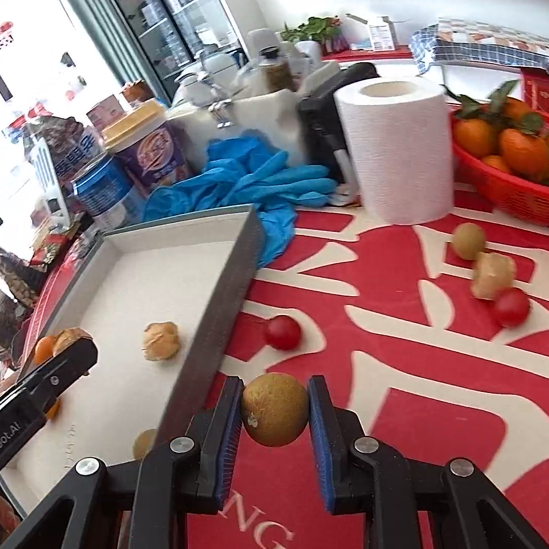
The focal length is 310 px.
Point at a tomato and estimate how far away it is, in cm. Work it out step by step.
Location: (281, 332)
Endpoints: (263, 333), (303, 333)
Apparent size = 303 - 263 = 40 px
True size ≈ 2.3 cm
Depth = focal length · true size / apparent size = 310 · 2.3 / 40 = 17.8 cm
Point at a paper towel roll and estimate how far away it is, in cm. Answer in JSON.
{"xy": [400, 150], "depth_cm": 17.5}
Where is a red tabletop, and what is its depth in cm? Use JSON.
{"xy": [425, 364], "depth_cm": 15.6}
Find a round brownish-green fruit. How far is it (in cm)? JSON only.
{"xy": [275, 410], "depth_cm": 9.9}
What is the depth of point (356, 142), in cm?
19.3
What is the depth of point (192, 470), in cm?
7.1
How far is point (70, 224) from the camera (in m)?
0.336
